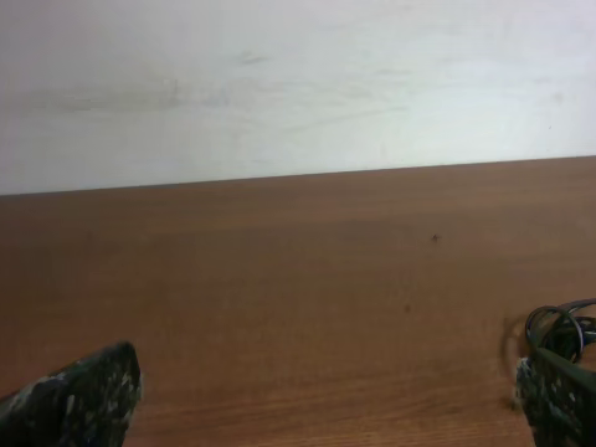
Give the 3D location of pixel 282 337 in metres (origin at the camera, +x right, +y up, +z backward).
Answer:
(-0.012, -0.093, -0.332)

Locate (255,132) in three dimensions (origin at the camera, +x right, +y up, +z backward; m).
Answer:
(-0.059, 0.130, -0.585)

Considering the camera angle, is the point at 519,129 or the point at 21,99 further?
the point at 519,129

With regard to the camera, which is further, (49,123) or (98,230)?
(49,123)

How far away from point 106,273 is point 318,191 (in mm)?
277

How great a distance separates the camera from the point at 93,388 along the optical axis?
0.265ft

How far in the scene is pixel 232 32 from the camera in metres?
0.52

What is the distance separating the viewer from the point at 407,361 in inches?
11.69

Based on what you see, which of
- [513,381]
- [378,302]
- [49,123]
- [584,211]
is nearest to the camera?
[513,381]

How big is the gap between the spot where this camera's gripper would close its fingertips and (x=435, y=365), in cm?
22.9

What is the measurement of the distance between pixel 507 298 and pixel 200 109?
0.45 meters

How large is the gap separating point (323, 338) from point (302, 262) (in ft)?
0.36

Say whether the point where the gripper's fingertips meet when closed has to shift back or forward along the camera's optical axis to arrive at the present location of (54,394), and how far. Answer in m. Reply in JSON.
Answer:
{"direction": "back", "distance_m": 0.023}

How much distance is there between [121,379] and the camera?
0.299 ft

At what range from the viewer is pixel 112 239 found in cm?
49.3

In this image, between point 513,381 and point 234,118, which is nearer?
point 513,381

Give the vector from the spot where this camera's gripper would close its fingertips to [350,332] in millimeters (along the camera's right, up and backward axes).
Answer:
(35, -56, -235)

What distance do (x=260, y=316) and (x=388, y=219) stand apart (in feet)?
0.68

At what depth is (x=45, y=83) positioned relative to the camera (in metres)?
0.54

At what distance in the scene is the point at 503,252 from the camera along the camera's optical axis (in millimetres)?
404

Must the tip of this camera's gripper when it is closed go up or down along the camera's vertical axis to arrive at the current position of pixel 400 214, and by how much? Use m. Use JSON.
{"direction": "up", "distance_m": 0.045}

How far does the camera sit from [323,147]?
1.969 feet

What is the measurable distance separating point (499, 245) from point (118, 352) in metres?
0.41

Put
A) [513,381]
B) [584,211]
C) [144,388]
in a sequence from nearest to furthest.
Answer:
[513,381] → [144,388] → [584,211]

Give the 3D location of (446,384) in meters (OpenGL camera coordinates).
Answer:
(0.105, -0.114, -0.276)

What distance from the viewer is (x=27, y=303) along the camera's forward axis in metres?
0.40

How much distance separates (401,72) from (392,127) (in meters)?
0.08
